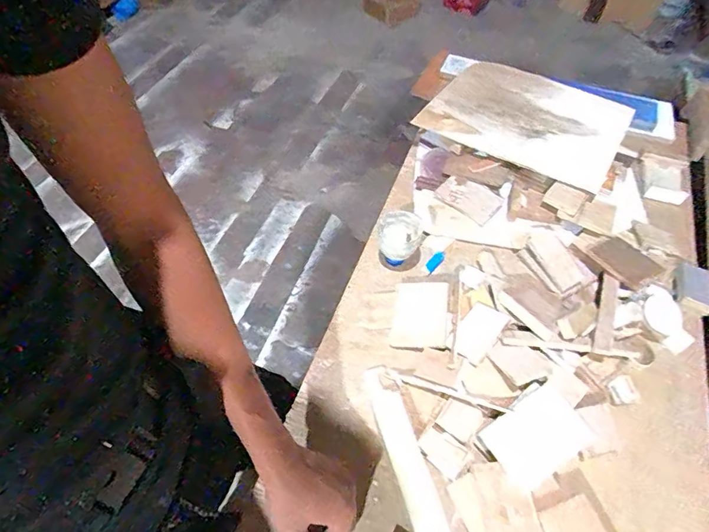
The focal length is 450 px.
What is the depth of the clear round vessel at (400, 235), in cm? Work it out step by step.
Endpoints: (397, 210), (397, 267)
Actual size ~ 8.7 cm
Apparent size = 267 - 210 = 57 px
Distance from the camera = focal length * actual size / apparent size = 450 * 8.7 / 57 = 68.7 cm
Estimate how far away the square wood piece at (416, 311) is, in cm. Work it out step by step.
Endpoints: (420, 282), (420, 349)
Actual size ~ 9.9 cm
Apparent size = 349 - 282 = 67 px
Distance from the camera = focal length * actual size / apparent size = 450 * 9.9 / 67 = 66.5 cm
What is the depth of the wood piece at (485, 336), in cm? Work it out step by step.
Endpoints: (494, 309), (462, 356)
Actual size ~ 7.9 cm
Apparent size = sqrt((494 - 462)**2 + (356 - 309)**2) = 57 px
Distance from the camera = focal length * actual size / apparent size = 450 * 7.9 / 57 = 62.4 cm
